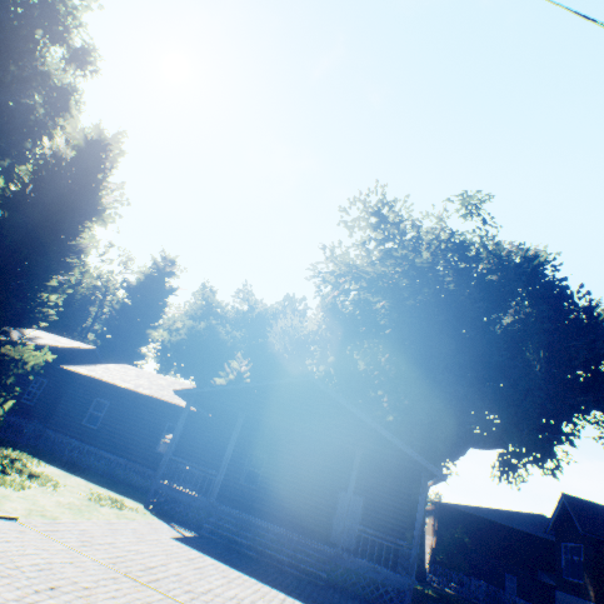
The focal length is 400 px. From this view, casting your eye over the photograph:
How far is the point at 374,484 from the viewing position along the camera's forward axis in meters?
20.1

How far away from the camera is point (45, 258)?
13.7 meters

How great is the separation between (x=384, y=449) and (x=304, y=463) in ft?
20.2

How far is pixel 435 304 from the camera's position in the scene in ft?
110

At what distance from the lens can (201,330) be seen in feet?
213

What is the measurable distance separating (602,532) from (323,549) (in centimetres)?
2163

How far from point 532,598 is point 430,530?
10.5 m

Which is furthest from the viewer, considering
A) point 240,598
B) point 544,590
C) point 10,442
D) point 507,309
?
point 544,590

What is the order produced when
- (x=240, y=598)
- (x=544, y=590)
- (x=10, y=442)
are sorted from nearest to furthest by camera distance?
(x=240, y=598) → (x=10, y=442) → (x=544, y=590)

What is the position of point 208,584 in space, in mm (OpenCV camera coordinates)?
(-2034, 6012, 8810)

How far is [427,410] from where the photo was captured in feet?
96.5

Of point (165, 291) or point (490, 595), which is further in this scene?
point (165, 291)

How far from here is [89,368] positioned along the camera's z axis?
24.8 metres

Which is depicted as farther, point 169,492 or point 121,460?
point 121,460

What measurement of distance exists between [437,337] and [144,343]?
33.5m

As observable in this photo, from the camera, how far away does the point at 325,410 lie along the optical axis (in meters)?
16.9

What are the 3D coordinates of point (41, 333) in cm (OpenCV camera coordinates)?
(-1857, 220, 2756)

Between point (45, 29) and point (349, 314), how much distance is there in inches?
1572

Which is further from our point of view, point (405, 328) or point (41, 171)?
point (405, 328)

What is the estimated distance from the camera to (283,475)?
20.6m

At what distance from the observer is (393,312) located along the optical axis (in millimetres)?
32942

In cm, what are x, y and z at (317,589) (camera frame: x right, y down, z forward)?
(41, 879, 1288)

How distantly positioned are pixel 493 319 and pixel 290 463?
66.1 ft
